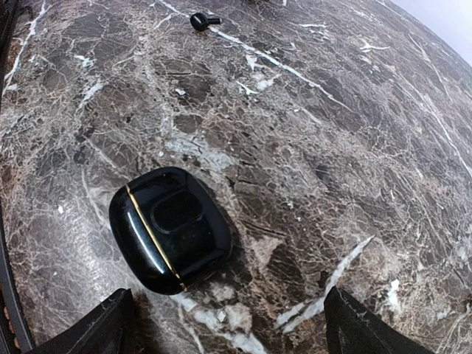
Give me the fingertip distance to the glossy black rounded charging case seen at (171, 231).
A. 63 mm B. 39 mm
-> B
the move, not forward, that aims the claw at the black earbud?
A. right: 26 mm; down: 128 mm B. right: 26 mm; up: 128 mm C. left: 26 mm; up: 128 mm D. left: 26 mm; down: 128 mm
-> C
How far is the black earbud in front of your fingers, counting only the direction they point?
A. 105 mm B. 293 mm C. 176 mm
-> C
